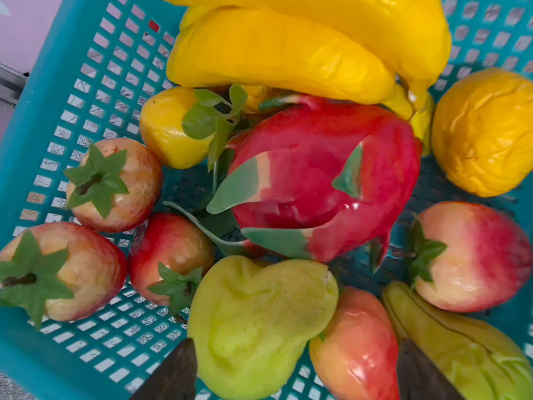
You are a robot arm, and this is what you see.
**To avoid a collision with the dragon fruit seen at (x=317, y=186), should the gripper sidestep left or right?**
left

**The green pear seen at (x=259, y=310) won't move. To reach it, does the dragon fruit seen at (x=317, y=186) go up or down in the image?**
down

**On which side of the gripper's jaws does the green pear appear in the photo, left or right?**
left

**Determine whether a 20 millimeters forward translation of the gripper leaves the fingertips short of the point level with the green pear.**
Yes

